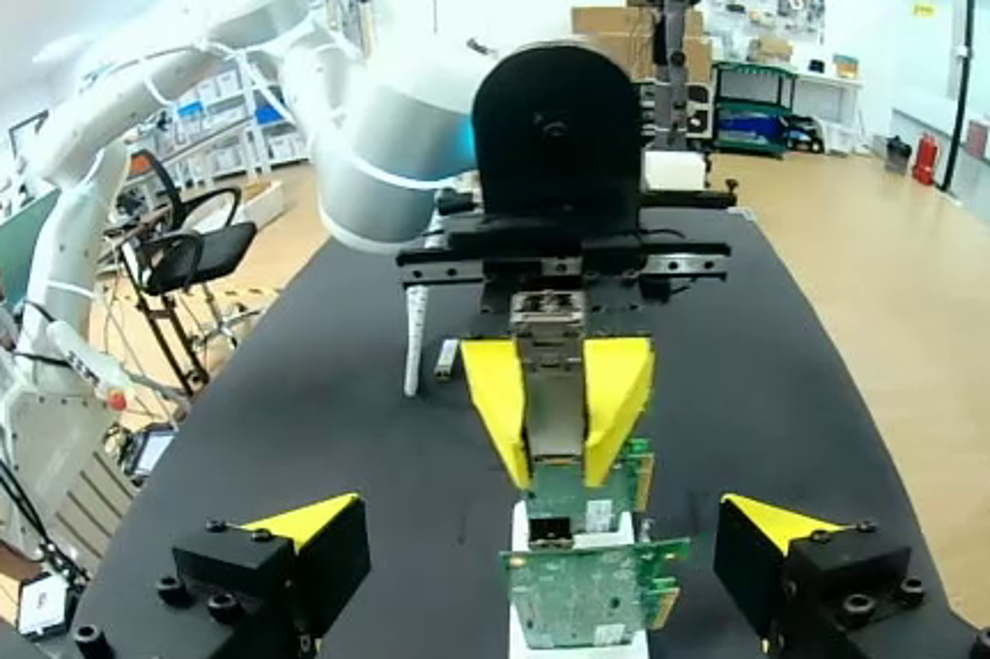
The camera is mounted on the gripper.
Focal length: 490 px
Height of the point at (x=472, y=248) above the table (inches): 8.2
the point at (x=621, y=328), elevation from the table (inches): 7.4
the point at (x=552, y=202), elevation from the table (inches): 8.6
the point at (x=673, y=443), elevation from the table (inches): 0.0
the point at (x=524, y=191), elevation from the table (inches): 8.9
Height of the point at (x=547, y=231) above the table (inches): 8.4
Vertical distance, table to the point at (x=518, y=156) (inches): 9.5
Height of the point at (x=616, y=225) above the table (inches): 8.3
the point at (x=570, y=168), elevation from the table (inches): 9.2
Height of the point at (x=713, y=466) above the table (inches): 0.0
